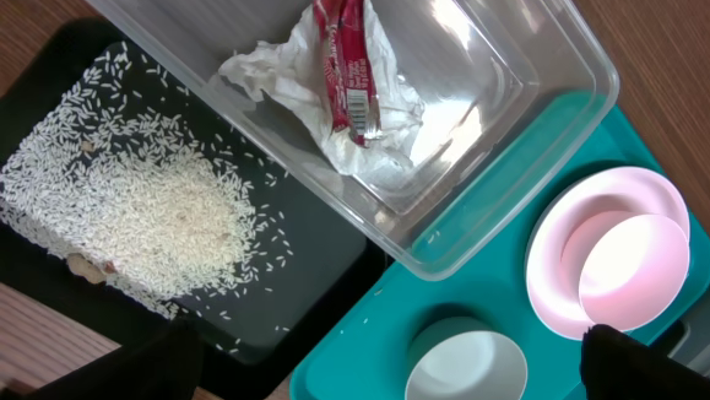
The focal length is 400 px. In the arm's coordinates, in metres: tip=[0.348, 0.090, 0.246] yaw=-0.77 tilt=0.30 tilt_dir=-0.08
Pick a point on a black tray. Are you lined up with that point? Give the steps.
Black tray: pixel (243, 374)
Going straight down, the gripper lands at: (326, 169)
Gap right in the image ≈ -0.080 m
Gap up in the image ≈ -0.192 m
Image right, in the arm's axes = (cos(yaw), sin(yaw)) = (cos(-0.77), sin(-0.77)) = (0.718, -0.696)
Image up, in the arm's axes = (-sin(yaw), cos(yaw)) = (0.696, 0.718)
Move = gap right × image right + gap up × image up = -0.080 × (0.718, -0.696) + (-0.192) × (0.696, 0.718) = (-0.191, -0.082) m
New position = tip + move = (0.348, 0.090) + (-0.191, -0.082) = (0.157, 0.008) m
Length of the move = √((-0.191)² + (-0.082)²) = 0.208 m
Lined up (within 0.02 m)? 0.208 ≥ 0.02, so no
